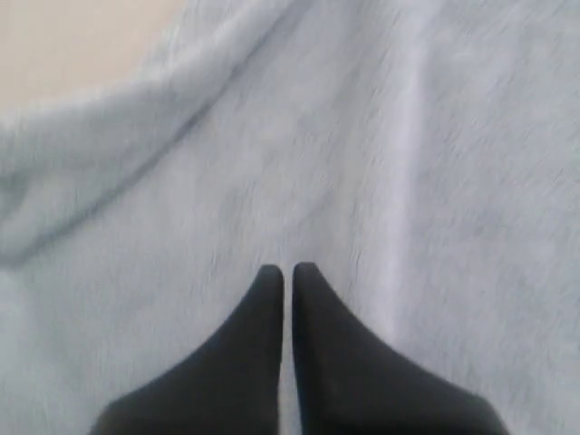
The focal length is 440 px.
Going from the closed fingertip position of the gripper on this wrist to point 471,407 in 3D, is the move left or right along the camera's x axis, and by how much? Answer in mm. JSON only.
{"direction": "right", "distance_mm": 21}

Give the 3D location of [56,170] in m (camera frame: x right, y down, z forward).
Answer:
(-0.115, -0.013, 0.223)

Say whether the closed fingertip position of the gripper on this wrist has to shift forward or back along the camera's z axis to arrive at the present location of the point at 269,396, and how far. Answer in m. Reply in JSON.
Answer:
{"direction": "back", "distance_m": 0.062}

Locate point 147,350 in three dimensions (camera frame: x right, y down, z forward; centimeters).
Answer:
(-6.3, 6.8, 20.1)

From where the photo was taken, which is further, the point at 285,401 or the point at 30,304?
the point at 30,304

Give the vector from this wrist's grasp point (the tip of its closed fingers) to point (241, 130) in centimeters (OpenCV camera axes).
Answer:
(-2.3, -6.3, 8.4)

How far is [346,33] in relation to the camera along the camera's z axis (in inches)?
7.29

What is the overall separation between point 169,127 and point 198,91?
2.2cm

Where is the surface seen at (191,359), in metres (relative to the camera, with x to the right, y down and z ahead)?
(-0.015, 0.025, 0.069)

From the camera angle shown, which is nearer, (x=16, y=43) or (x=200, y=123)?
(x=200, y=123)

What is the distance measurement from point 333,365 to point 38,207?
0.208 metres

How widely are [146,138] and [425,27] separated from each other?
0.435 ft

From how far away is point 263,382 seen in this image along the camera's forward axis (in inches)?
2.43

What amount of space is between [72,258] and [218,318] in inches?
3.26

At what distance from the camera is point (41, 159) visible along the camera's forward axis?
0.739ft

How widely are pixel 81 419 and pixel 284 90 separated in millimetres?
177

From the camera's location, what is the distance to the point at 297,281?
0.105 metres

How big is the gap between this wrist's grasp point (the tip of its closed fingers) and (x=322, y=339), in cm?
4.2

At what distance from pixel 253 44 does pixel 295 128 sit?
4.1cm

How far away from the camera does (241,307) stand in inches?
3.50

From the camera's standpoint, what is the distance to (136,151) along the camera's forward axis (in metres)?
0.213

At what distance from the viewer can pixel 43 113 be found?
21.9 cm

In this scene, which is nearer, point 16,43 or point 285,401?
point 285,401

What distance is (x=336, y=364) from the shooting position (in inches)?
2.70

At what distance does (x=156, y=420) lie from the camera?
0.050 metres
